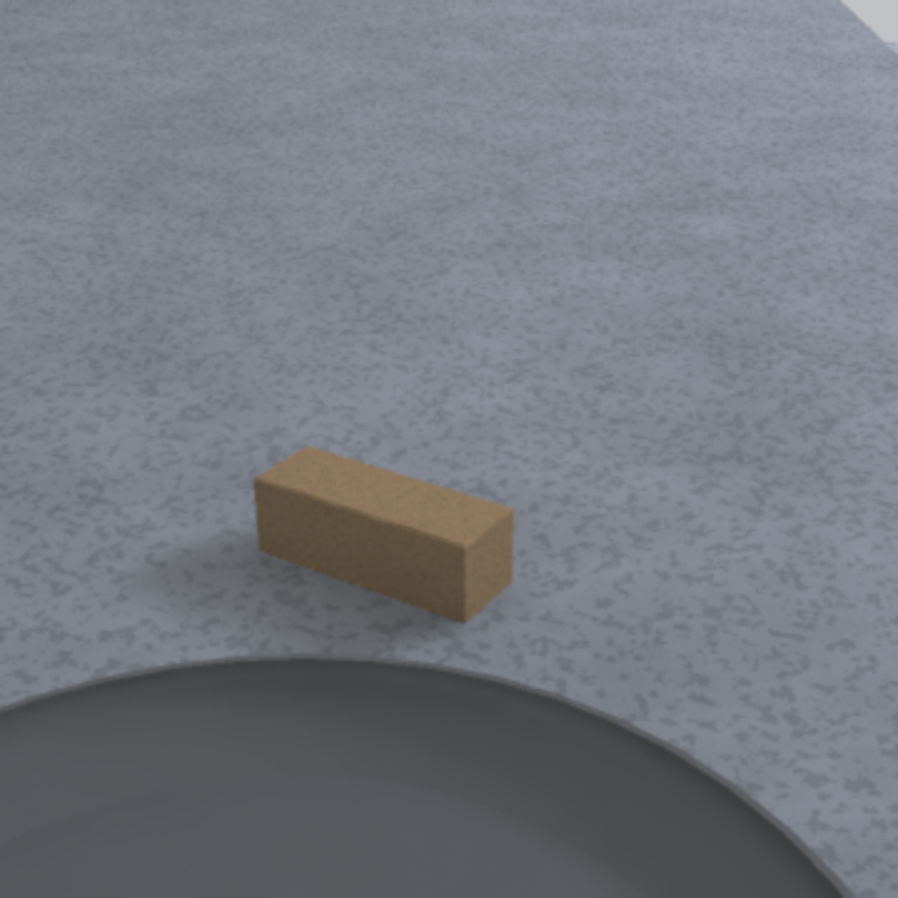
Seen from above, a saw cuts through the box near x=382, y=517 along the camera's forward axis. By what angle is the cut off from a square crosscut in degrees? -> 33
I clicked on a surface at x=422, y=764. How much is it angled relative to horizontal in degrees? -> 20
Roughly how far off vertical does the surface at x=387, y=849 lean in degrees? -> 90
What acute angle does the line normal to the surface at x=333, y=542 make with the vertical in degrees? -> 90
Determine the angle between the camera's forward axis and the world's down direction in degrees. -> 63
